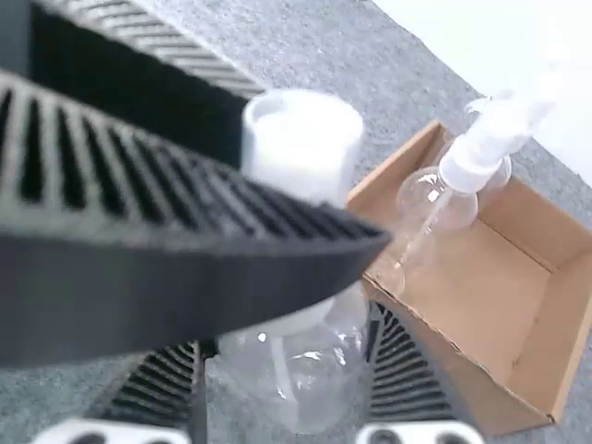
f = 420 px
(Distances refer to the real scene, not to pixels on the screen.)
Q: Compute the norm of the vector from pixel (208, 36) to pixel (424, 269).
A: 30.5 cm.
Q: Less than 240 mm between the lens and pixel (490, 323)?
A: No.
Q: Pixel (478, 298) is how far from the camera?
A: 30.9 cm.
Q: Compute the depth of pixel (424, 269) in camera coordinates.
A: 31.3 cm.
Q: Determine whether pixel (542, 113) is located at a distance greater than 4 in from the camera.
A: Yes.
